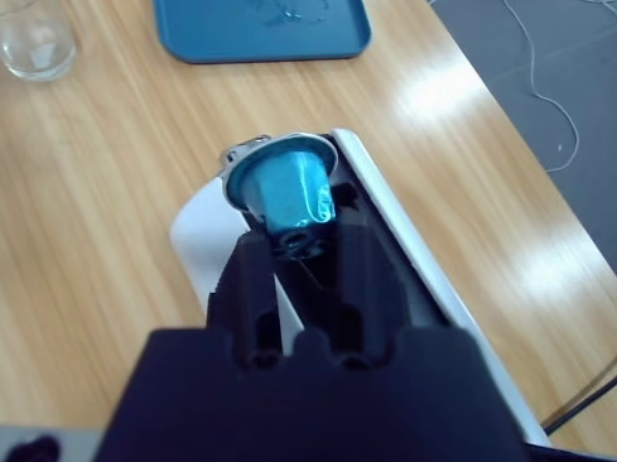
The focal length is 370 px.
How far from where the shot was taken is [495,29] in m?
1.627

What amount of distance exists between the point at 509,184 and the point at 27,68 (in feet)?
1.702

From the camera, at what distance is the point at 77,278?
31.8 centimetres

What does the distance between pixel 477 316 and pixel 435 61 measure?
31.8cm

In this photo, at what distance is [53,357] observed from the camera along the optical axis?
29.7 centimetres

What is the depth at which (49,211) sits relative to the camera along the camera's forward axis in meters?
0.330

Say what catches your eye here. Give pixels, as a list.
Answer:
- teal capsule (287,191)
- clear glass tumbler (18,15)

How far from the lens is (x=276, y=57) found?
1.384ft

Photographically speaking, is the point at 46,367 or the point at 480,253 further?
the point at 480,253

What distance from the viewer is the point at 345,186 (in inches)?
5.75

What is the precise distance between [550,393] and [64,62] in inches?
23.04

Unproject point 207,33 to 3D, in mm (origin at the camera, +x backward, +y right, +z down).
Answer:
(-419, -111, -218)

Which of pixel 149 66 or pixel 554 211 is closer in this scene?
pixel 149 66

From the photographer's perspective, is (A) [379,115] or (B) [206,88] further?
(A) [379,115]

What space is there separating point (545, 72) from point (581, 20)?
44.8 cm

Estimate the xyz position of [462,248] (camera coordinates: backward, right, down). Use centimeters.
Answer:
(-40.6, 16.7, 1.9)

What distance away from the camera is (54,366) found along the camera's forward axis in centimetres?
29.5

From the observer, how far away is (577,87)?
1.622 metres
